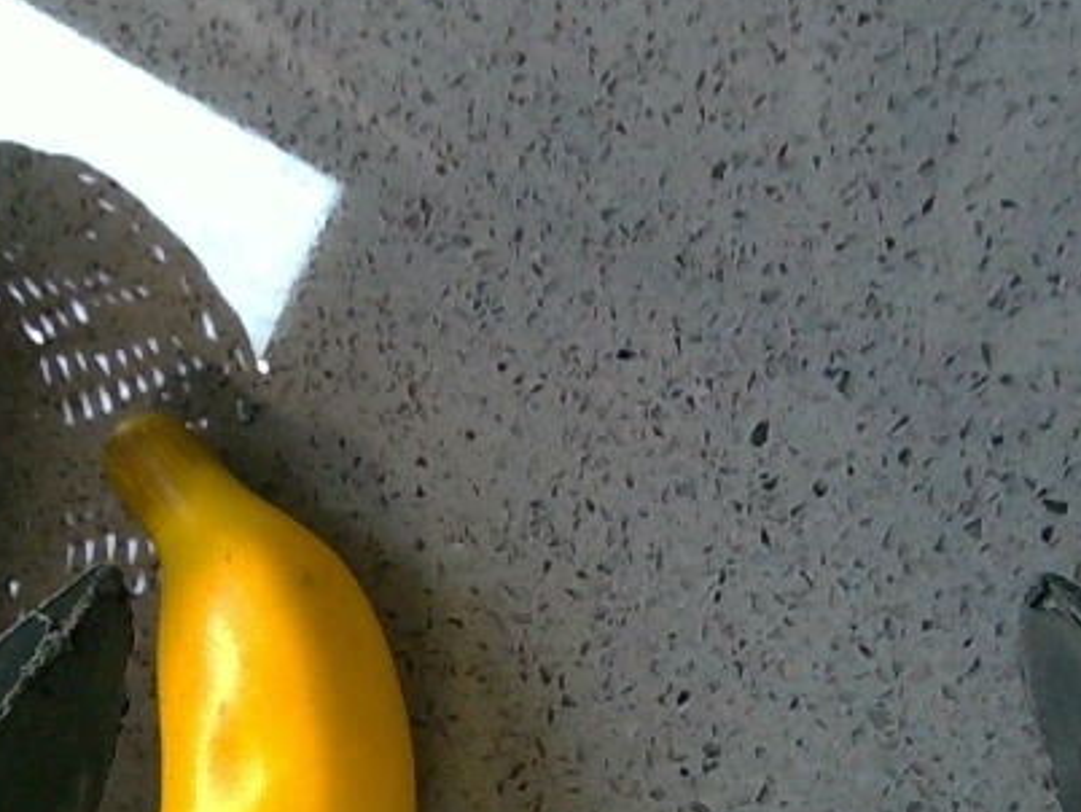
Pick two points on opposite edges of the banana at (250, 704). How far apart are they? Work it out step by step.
Physical size ≈ 3.7 cm
Endpoints: (160, 707), (402, 700)
Size in pixels = √((402 - 160)² + (707 - 700)²) = 242 px
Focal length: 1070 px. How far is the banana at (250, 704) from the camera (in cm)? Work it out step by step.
Distance = focal length · physical size / size in pixels = 1070 · 3.7 / 242 = 16.4 cm
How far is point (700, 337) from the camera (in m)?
0.18
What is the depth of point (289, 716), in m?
0.16
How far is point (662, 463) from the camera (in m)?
0.18
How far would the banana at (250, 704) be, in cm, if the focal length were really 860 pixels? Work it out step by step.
Distance = focal length · physical size / size in pixels = 860 · 3.7 / 242 = 13.1 cm
